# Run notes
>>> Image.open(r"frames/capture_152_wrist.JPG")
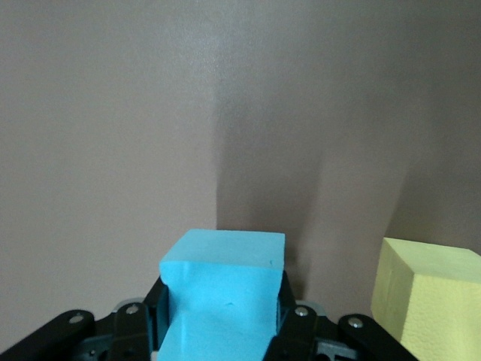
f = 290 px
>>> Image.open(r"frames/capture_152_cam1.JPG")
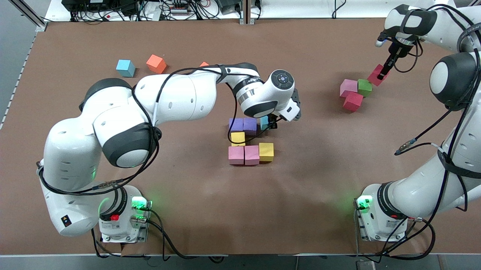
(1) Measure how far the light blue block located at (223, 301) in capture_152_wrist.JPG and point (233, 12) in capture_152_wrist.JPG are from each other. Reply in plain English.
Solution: Roughly 18.7cm in a straight line.
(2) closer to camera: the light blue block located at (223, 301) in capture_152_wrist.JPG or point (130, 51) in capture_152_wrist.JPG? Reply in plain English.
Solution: Should be the light blue block located at (223, 301) in capture_152_wrist.JPG.
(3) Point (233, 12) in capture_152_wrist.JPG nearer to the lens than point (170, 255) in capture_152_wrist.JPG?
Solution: no
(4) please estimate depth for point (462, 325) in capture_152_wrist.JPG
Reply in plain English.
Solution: That's 15.9cm.
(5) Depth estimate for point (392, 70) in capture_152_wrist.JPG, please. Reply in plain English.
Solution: That's 19.7cm.
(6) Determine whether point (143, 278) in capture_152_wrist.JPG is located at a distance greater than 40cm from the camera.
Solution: no
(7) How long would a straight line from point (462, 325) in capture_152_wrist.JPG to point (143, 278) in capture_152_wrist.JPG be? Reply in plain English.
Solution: Around 21.9cm, point to point.
